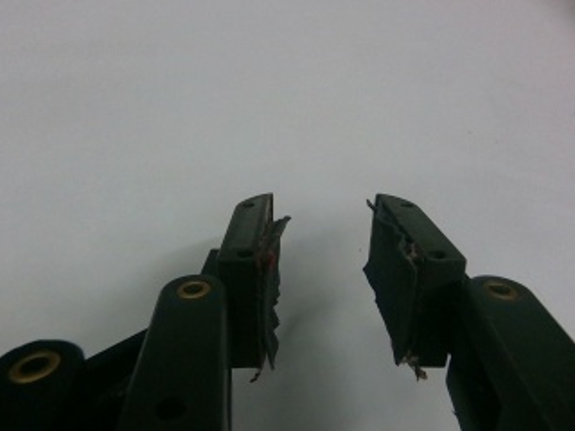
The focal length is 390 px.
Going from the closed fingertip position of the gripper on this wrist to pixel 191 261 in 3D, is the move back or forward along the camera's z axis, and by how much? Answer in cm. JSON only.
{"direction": "forward", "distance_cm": 2.1}

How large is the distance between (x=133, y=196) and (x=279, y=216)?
55 mm

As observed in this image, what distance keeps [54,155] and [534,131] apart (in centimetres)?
20.7

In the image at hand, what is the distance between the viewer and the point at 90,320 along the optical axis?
0.119 metres

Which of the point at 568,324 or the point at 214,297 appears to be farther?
the point at 568,324

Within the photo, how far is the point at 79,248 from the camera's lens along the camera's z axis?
0.432ft

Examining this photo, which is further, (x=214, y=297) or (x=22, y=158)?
(x=22, y=158)

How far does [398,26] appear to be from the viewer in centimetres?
21.6

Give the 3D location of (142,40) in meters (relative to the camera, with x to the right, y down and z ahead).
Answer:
(-0.072, -0.088, 0.194)

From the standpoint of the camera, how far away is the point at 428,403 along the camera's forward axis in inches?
4.49

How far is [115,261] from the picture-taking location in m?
0.130

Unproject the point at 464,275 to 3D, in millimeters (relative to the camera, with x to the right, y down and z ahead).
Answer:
(34, 11, 74)

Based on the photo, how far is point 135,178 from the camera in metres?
0.149

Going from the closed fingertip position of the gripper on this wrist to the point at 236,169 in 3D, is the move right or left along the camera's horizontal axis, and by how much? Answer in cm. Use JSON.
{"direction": "left", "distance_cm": 3.0}

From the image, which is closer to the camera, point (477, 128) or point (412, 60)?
point (477, 128)

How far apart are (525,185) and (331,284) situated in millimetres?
96

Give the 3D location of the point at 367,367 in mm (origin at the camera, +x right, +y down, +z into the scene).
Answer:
(24, 46, 118)

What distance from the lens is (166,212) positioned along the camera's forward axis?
142 millimetres

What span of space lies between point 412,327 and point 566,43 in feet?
0.747

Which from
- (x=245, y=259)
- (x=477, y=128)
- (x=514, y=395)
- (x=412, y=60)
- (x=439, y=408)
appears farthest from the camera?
(x=412, y=60)

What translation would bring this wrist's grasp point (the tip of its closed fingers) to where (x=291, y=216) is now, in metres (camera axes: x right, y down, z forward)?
(-0.008, -0.002, 0.033)

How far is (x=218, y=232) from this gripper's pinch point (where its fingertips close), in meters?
0.044

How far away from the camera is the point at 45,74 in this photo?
176 millimetres

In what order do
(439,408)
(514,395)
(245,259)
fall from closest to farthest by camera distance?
(514,395), (245,259), (439,408)

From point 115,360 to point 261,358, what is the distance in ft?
0.091

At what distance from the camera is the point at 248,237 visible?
82mm

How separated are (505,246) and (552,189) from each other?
0.131 ft
